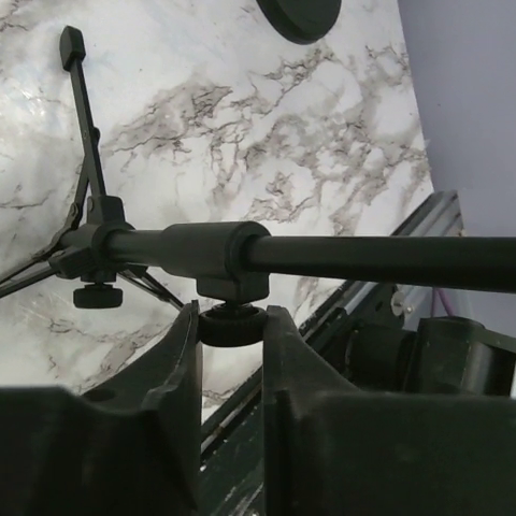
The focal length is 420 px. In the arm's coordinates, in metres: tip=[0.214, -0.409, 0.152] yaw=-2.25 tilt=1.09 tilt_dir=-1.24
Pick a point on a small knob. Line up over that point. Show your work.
Small knob: at (231, 325)
Going straight down, the gripper lands at: (82, 292)
Gap right in the picture ≈ -0.018 m (as if seen from straight overhead; perspective puts the point's pixel right of the landing spot)
Gap up in the picture ≈ 0.001 m
Picture right, in the arm's axes = (cos(yaw), sin(yaw)) = (cos(-2.25), sin(-2.25)) = (-0.628, -0.778)
Picture up, in the arm's axes = (-sin(yaw), cos(yaw)) = (0.778, -0.628)
Move = gap right × picture right + gap up × picture up = -0.018 × (-0.628, -0.778) + 0.001 × (0.778, -0.628) = (0.012, 0.013) m
New position = tip + move = (0.214, -0.409) + (0.012, 0.013) = (0.226, -0.396) m
Distance to move = √(0.012² + 0.013²) = 0.018 m
Lined up before the move (within 0.02 m)? 0.018 < 0.02, so yes
